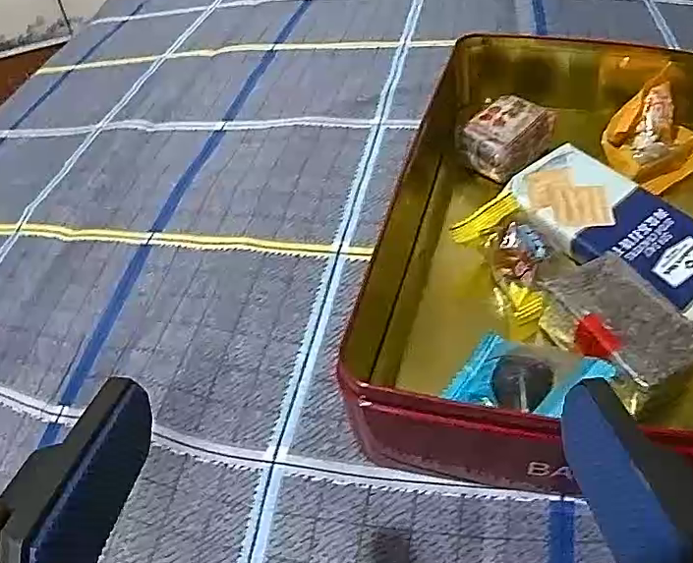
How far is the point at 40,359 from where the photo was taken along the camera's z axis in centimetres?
26.4

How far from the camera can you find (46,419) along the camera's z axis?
0.790 feet

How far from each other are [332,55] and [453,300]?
250mm

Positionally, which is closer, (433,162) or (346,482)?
(346,482)

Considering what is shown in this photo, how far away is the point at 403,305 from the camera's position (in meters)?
0.256

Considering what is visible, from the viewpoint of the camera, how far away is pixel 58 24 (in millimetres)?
1368

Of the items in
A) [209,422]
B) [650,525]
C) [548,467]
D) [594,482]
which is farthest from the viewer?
[209,422]

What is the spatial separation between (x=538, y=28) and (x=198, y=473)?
0.387 meters

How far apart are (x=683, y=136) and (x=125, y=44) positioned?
480 millimetres

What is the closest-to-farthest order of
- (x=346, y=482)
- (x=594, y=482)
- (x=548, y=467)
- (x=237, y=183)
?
(x=594, y=482)
(x=548, y=467)
(x=346, y=482)
(x=237, y=183)

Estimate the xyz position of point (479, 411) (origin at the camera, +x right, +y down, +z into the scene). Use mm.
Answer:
(37, 37, 167)

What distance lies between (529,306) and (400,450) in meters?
0.082

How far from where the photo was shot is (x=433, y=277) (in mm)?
266

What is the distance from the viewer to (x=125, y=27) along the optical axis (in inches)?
21.74

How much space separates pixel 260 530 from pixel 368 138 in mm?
230

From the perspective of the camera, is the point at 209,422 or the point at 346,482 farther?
the point at 209,422

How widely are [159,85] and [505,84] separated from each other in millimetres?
264

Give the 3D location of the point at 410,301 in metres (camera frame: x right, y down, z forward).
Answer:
(0.027, 0.009, 0.258)

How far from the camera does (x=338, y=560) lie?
18.8cm

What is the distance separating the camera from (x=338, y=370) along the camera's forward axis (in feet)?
0.599

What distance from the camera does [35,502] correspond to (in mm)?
77

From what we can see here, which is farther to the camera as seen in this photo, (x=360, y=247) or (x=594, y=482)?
(x=360, y=247)

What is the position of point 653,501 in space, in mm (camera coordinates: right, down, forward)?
(44, 33, 77)
